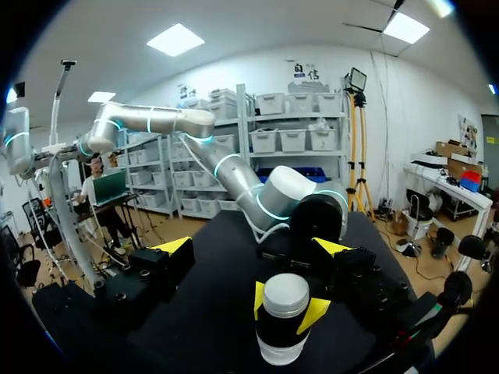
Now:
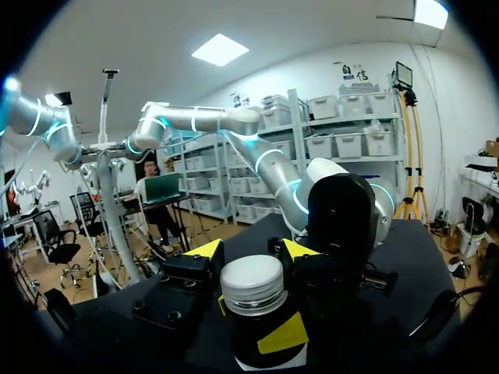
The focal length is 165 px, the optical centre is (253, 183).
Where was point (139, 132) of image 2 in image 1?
[94, 134]
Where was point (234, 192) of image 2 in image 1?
[177, 186]
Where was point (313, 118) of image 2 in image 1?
[258, 113]
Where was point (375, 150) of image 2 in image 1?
[319, 146]
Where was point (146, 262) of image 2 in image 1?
[105, 270]
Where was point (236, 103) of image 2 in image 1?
[182, 94]
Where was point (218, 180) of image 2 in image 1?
[162, 174]
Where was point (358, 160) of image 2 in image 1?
[301, 154]
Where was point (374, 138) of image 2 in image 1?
[319, 134]
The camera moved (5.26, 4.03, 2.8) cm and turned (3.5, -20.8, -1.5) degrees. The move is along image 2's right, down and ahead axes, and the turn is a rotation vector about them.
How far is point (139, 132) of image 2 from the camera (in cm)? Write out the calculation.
In image 1: (94, 134)
Lens distortion: too large to triangulate
Depth: about 53.0 cm
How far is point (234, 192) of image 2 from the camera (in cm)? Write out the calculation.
In image 1: (177, 186)
Lens distortion: too large to triangulate
Depth: about 245.6 cm
